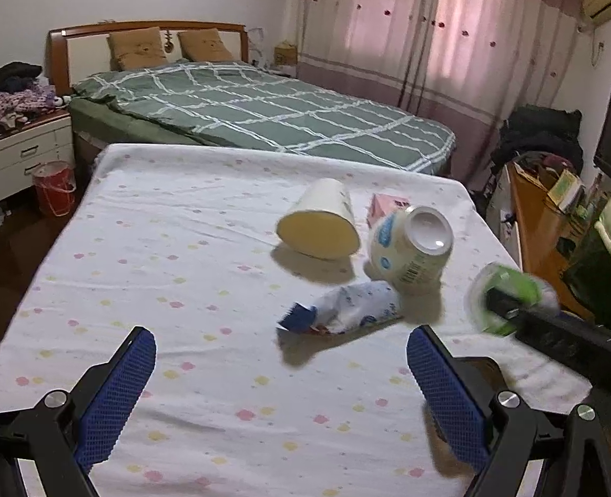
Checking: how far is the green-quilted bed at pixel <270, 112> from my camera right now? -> roughly 1511 millimeters
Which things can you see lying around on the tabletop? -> There's a pale cup on its side, a white can, a small pink box, a crumpled white and blue wrapper, a clear and green container, and a brown object partly hidden by the gripper.
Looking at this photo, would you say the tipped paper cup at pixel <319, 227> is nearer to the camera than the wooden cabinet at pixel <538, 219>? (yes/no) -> yes
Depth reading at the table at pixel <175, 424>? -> roughly 175 millimeters
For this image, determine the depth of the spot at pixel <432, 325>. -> roughly 294 millimeters
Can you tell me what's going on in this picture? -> A gripper is reaching over a cloth-covered table with a few small items scattered on it, in a room with a bed and curtains behind.
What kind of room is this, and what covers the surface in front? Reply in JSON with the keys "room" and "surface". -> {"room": "bedroom", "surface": "white cloth with small colored dots"}
